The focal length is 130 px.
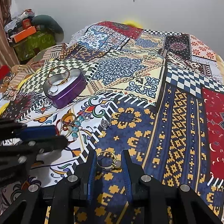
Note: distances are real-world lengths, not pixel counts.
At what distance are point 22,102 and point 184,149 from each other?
0.376 metres

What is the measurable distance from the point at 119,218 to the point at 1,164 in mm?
100

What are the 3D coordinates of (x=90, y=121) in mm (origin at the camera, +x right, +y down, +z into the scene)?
(-29, 13, 174)

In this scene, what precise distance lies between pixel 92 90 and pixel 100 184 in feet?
0.648

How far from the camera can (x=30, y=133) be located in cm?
13.5

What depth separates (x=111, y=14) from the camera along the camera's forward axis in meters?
1.110

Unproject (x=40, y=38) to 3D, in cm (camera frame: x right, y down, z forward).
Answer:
(-86.6, -93.4, 121.8)

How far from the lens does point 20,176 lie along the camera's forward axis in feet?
0.225

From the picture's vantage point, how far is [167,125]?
16.0 centimetres

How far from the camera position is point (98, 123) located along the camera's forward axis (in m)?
0.170

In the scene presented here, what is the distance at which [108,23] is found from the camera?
620 mm

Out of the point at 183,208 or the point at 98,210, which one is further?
the point at 98,210

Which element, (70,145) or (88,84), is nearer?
(70,145)

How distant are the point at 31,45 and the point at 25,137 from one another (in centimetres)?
156.0

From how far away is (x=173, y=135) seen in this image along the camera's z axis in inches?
5.83

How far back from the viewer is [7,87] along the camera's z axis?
0.656 m

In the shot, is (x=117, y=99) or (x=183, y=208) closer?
(x=183, y=208)
